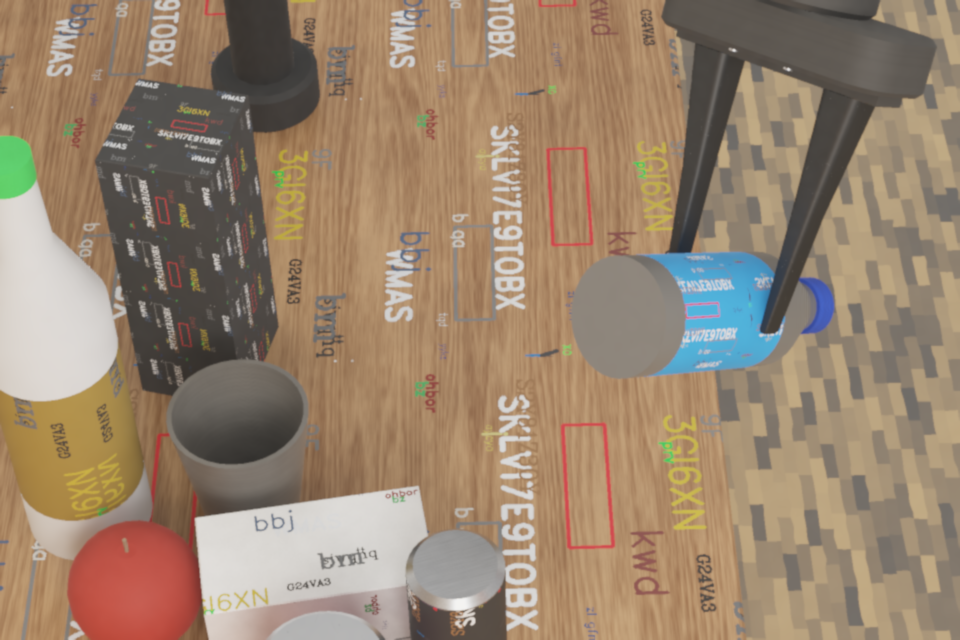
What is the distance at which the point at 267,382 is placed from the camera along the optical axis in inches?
51.10

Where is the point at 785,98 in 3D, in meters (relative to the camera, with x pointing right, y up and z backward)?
(0.376, 0.273, -2.646)

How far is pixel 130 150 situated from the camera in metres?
1.249

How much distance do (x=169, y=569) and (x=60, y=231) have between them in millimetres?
363

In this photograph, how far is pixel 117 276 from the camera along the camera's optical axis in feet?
4.812

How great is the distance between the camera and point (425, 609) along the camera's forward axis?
1.127m

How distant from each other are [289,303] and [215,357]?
10.8 cm

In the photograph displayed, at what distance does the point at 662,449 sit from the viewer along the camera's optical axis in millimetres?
1355

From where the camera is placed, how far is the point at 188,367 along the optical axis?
4.481 ft

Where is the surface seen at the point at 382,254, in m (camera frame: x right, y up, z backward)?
(-0.067, 0.045, -1.476)

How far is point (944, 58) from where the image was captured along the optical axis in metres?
2.691

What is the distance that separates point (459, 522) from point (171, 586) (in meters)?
0.193

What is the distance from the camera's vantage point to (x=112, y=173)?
1.249m

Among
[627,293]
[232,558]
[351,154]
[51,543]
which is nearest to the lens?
[627,293]

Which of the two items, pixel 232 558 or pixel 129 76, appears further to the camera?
pixel 129 76

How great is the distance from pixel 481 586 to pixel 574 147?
1.644 feet

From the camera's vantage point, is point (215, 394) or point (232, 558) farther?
point (215, 394)

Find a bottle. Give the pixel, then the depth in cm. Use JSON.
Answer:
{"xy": [688, 313], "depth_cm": 101.9}
